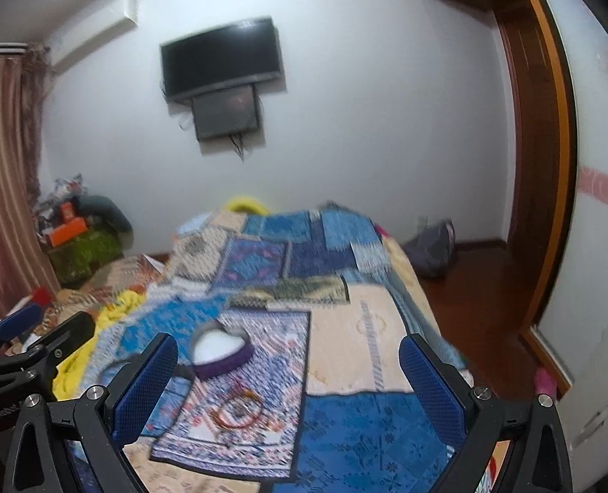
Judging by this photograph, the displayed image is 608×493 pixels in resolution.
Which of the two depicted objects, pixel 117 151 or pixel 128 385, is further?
pixel 117 151

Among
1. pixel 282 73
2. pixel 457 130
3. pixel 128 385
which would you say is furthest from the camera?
pixel 457 130

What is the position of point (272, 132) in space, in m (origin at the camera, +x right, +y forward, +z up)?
(-0.183, 1.500, 0.704)

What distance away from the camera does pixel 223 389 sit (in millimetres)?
307

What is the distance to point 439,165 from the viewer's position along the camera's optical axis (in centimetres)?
159.0

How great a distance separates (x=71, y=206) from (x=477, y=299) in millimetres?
2594

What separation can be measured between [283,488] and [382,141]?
5.630 ft

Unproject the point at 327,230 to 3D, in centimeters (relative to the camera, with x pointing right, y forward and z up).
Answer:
(8.4, 92.7, 5.6)

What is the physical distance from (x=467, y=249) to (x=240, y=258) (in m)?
1.831

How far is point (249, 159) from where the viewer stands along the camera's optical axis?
156.3cm

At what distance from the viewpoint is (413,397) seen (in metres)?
0.282

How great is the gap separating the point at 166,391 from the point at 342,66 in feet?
5.706

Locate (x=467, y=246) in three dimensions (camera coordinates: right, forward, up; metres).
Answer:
(1.312, 1.822, 0.023)

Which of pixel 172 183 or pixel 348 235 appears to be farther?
pixel 172 183

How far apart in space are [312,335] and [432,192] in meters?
1.628

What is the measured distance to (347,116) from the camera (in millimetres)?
1470

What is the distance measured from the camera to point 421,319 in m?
0.449

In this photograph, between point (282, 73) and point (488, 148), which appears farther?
point (488, 148)

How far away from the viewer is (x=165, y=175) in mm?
1565

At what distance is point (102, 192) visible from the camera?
1562 millimetres

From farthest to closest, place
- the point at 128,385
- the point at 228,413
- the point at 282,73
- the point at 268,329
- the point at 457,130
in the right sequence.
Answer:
the point at 457,130 → the point at 282,73 → the point at 268,329 → the point at 228,413 → the point at 128,385

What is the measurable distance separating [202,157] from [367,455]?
1714mm

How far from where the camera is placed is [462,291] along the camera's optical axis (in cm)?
139.4
